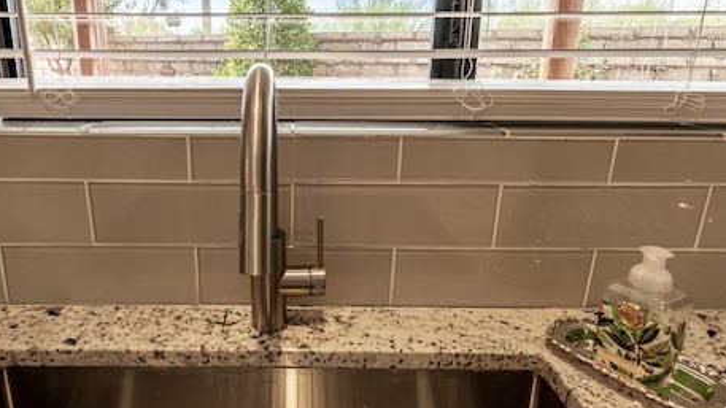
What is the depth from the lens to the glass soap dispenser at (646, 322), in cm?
62.1
